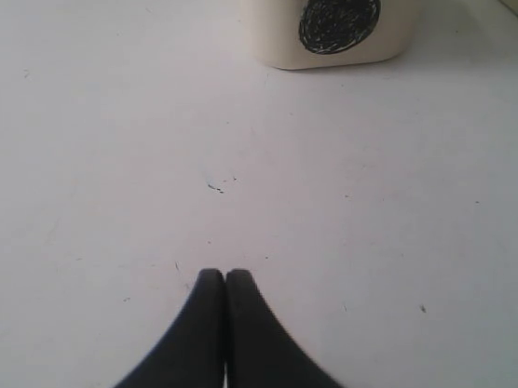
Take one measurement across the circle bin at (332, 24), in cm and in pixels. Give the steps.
Real size ≈ 14.6 cm
Opposite edges: (244, 23), (415, 23)
Apparent size = 415 − 244 = 171 px
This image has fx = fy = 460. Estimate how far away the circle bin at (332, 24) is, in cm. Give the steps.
Distance from the camera = focal length × real size ÷ apparent size = 460 × 14.6 ÷ 171 = 39.3 cm
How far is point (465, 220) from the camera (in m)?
0.29
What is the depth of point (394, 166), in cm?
32.7
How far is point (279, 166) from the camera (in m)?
0.33
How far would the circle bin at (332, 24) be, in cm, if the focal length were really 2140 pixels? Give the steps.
Distance from the camera = focal length × real size ÷ apparent size = 2140 × 14.6 ÷ 171 = 182.7 cm
